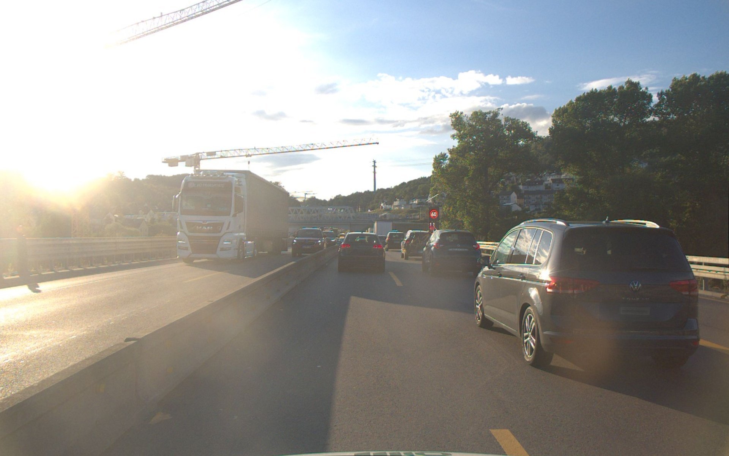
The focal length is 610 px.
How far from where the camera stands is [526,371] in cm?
665

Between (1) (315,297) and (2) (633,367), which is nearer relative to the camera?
(2) (633,367)

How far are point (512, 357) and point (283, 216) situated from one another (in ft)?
108

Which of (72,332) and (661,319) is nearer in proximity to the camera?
(661,319)

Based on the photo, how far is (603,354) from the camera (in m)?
5.80

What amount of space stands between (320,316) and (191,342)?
4477 mm

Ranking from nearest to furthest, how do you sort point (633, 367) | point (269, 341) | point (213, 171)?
1. point (633, 367)
2. point (269, 341)
3. point (213, 171)

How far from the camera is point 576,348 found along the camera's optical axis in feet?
19.6

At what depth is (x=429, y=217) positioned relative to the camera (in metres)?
75.7

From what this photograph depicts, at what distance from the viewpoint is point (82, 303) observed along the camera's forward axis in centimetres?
1204

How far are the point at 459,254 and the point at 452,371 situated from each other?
13524 millimetres

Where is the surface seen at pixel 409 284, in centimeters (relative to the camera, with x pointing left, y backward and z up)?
(-110, -1743, -161)

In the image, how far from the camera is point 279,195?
37958 millimetres

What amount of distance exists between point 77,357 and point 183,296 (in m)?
6.32

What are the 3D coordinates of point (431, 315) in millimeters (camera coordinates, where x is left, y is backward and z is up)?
(-1081, -10874, -1549)

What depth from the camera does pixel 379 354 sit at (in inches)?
294

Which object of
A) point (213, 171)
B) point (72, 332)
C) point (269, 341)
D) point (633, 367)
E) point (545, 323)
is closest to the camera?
point (545, 323)

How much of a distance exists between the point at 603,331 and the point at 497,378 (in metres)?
1.16

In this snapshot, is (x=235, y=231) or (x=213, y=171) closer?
(x=235, y=231)

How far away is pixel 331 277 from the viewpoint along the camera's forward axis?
62.7 ft

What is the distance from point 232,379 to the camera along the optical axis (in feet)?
20.3

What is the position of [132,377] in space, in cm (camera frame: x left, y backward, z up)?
(179, -461, -110)

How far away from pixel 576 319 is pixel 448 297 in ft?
26.6
